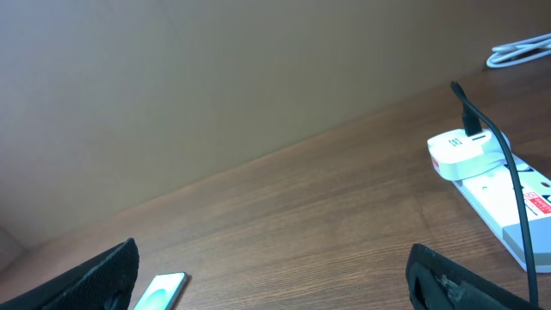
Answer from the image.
1. Quick one: fingertip distance to the phone?
370 mm from the fingertips.
